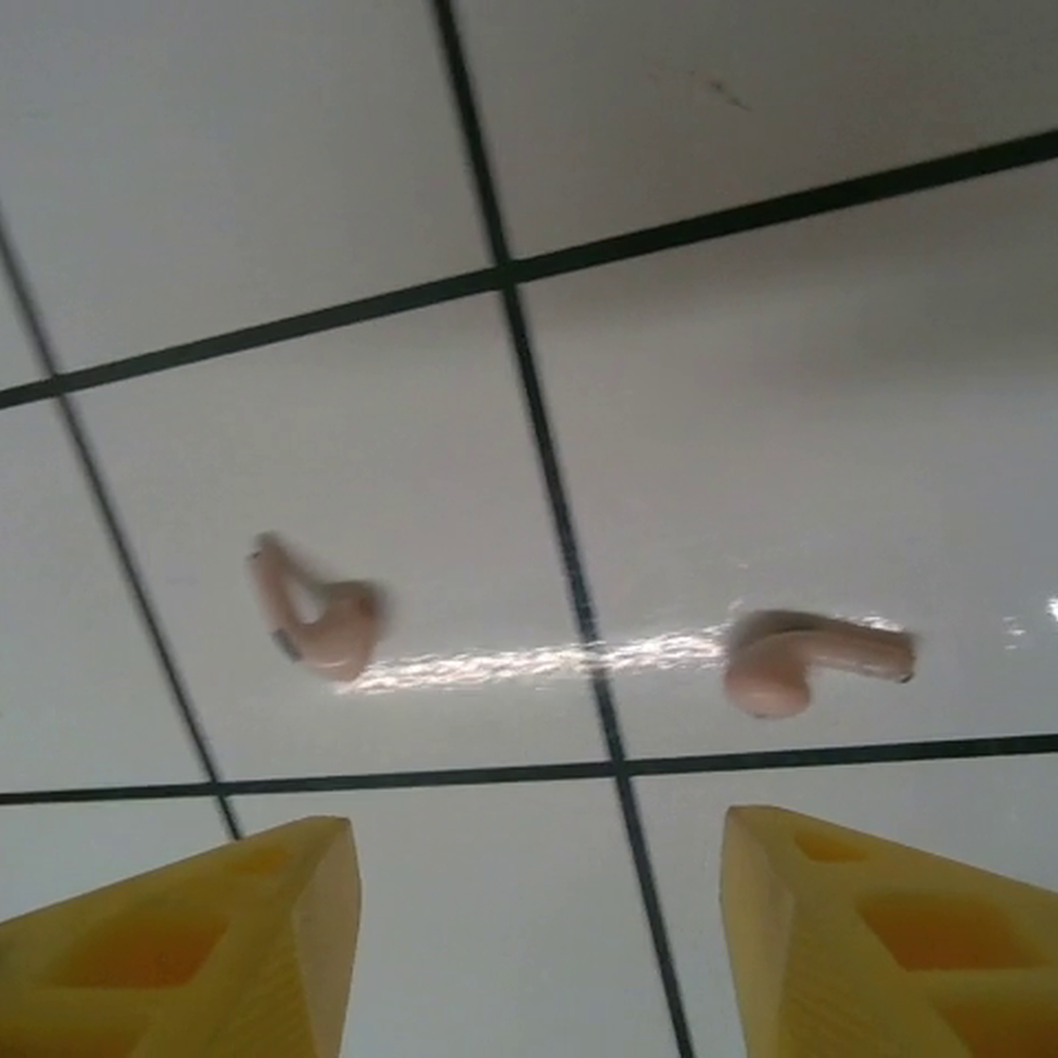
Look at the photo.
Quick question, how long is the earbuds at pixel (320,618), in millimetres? 29 mm
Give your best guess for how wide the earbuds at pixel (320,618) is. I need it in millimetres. 18 mm
